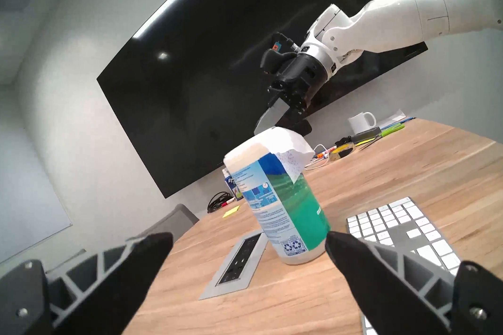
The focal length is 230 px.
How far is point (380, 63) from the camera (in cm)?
93.2
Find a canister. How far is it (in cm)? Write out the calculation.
Location: (284, 204)
Edge pixels: (255, 135), (323, 251)
Size in pixels = sqrt((323 - 255)^2 + (251 - 135)^2) = 134 px
Actual size ≈ 21.3 cm
Depth = focal length * actual size / size in pixels = 230 * 21.3 / 134 = 36.6 cm
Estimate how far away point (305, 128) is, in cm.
111.4
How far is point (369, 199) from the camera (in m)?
0.45
